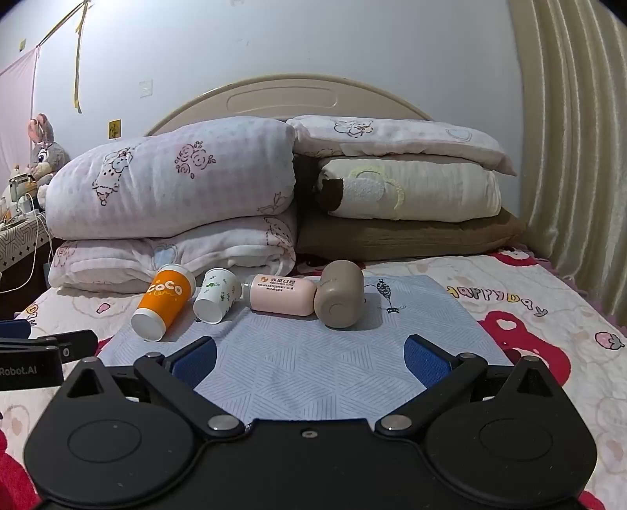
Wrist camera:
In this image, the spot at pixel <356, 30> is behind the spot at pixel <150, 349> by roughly 0.452 m.
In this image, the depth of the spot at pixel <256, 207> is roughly 0.566 m.
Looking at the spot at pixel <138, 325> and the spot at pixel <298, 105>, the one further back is the spot at pixel <298, 105>.
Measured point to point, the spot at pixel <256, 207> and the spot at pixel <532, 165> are 1.176 m apart.
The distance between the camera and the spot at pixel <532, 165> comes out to 0.922 m.
